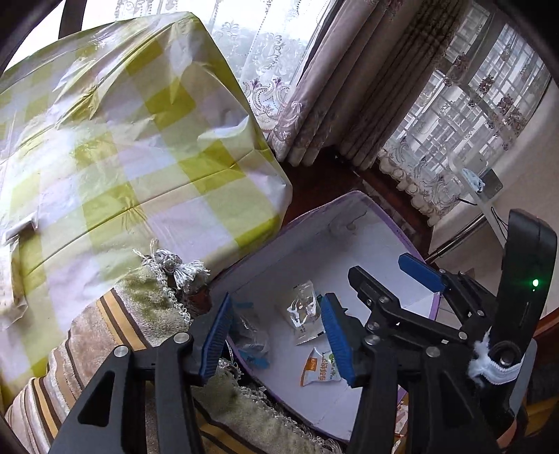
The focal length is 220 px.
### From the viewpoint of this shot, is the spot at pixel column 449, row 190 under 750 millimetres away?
no

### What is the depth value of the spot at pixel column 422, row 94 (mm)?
1003 millimetres

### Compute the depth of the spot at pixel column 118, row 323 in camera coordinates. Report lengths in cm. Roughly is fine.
8 centimetres

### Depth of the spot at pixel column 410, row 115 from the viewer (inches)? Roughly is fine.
45 inches

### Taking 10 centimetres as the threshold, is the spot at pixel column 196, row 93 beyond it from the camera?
yes

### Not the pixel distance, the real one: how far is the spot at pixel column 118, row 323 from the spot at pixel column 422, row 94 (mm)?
1832 millimetres

